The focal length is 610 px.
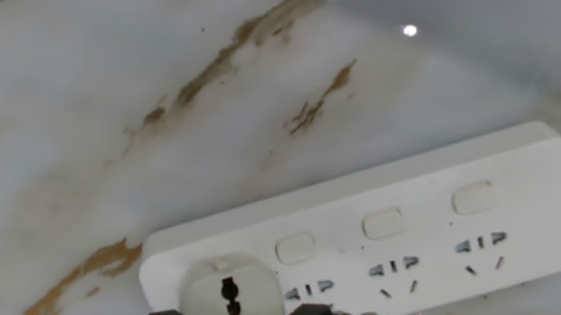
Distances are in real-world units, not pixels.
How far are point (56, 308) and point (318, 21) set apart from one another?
20.3cm

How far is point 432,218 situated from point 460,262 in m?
0.03

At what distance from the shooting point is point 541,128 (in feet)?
0.98

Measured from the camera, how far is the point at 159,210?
30.8cm

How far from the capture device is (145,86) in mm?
282

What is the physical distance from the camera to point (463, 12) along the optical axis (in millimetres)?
285

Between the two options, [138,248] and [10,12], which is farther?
[138,248]

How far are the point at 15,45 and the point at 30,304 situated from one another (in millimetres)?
139

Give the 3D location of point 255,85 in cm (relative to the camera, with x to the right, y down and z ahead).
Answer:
(-1.1, -3.4, 28.7)

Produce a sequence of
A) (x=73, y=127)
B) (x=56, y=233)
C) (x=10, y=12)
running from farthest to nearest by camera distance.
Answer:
(x=56, y=233), (x=73, y=127), (x=10, y=12)

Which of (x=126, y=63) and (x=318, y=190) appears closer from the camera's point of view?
(x=126, y=63)

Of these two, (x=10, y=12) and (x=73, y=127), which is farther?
(x=73, y=127)

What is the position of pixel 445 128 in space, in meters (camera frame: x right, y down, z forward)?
(0.081, -0.014, 0.307)

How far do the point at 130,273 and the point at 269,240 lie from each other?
0.272ft

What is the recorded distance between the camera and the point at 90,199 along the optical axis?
0.30 m

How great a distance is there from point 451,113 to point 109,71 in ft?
0.54

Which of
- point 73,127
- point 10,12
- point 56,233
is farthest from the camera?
point 56,233

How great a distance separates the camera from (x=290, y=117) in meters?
0.30

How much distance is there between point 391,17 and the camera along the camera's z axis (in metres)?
0.28

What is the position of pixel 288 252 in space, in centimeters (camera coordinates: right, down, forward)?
(0.4, 4.5, 29.2)

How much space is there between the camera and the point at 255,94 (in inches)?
11.39

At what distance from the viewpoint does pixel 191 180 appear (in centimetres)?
30.3

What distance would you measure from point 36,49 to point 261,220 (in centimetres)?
12.8
